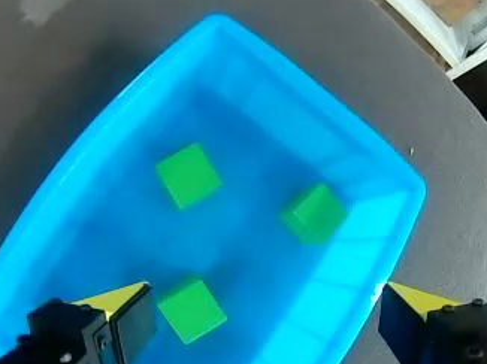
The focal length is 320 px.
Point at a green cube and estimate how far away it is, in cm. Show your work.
Pixel: (187, 173)
Edge pixels: (176, 154), (202, 199)
Apparent span = √((202 - 176)² + (199 - 154)²) = 52 px
True span ≈ 3.0 cm
Depth = focal length · true span / apparent span = 320 · 3.0 / 52 = 18.5 cm
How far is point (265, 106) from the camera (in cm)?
20.2
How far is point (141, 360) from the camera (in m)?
0.167
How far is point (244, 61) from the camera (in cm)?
17.6
